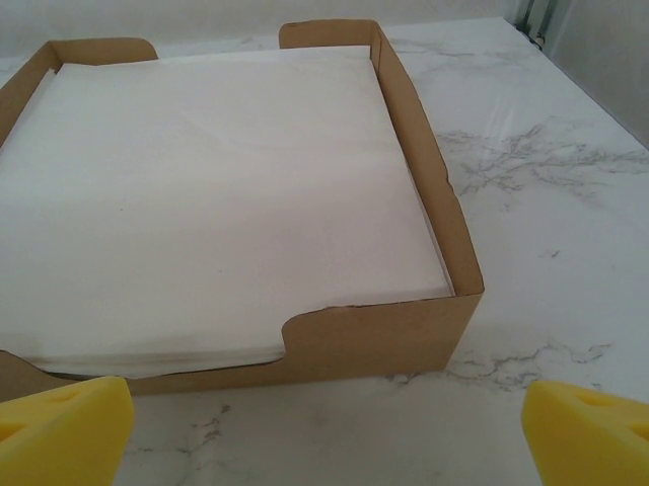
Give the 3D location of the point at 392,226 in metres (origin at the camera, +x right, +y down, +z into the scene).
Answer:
(0.027, -0.008, 0.160)

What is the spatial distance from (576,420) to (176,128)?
20.3 centimetres

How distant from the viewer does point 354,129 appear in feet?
0.681

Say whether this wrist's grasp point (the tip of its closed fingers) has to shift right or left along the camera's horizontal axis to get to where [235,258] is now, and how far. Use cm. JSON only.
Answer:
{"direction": "left", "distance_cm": 3.4}

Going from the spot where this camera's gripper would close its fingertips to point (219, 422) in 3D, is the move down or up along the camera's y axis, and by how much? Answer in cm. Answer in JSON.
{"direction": "down", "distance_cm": 3.3}

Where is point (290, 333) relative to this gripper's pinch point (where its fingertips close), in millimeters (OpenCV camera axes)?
(-11, -8, 30)

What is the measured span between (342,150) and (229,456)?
0.140 metres

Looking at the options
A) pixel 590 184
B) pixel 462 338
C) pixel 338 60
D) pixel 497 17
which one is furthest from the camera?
pixel 497 17

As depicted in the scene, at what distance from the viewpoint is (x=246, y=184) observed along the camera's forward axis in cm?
17.7

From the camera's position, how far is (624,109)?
0.321m

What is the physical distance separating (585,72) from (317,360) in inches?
15.11

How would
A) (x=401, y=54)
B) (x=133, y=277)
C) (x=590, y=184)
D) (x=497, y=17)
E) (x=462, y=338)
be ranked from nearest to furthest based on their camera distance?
(x=133, y=277) < (x=462, y=338) < (x=590, y=184) < (x=401, y=54) < (x=497, y=17)

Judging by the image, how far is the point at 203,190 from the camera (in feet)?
0.573

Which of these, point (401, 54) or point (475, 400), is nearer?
point (475, 400)

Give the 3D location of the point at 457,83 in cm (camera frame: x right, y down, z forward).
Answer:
(10.5, -12.8, 31.4)

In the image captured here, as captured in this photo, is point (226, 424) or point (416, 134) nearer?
point (226, 424)

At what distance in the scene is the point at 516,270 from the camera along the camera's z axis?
0.641ft

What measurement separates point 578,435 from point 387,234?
0.095 meters

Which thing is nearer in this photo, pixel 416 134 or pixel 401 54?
pixel 416 134

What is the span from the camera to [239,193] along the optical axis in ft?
0.568

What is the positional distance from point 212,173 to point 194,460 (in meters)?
0.118

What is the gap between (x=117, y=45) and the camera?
249 millimetres

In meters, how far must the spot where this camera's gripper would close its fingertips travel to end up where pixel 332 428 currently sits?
0.067

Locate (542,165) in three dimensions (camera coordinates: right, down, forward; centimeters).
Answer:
(13.5, -5.0, 24.7)

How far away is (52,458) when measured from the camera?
0.226 ft

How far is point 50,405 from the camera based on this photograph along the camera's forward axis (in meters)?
0.075
